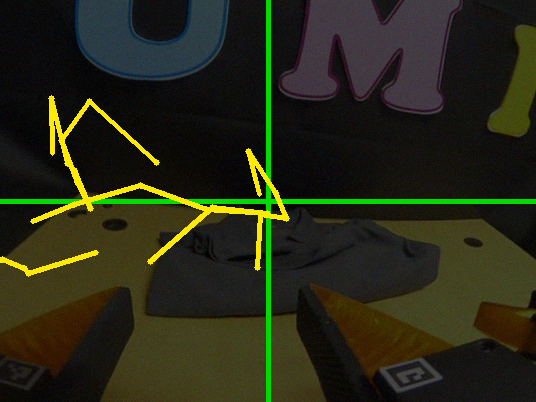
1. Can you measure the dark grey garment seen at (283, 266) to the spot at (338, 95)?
Measured point to point, the dark grey garment seen at (283, 266) and the spot at (338, 95) are 37.5 centimeters apart.
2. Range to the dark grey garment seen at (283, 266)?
The depth of the dark grey garment seen at (283, 266) is 62.2 centimeters.
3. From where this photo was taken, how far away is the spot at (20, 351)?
The camera depth at the spot at (20, 351) is 8.7 centimeters.
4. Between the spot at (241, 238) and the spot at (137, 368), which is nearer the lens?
Between the spot at (137, 368) and the spot at (241, 238), the one closer to the camera is the spot at (137, 368).
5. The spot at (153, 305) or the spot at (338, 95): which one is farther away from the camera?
Of the pair the spot at (153, 305) and the spot at (338, 95), the one farther out is the spot at (338, 95).
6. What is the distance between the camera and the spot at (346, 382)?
The image puts the spot at (346, 382) at a depth of 9.7 centimeters.
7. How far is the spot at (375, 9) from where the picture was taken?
The camera depth at the spot at (375, 9) is 52.7 centimeters.
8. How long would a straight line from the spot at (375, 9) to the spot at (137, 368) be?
Measured point to point, the spot at (375, 9) and the spot at (137, 368) are 73.7 centimeters apart.
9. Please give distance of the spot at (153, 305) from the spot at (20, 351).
The Euclidean distance from the spot at (153, 305) to the spot at (20, 351) measures 38.1 centimeters.
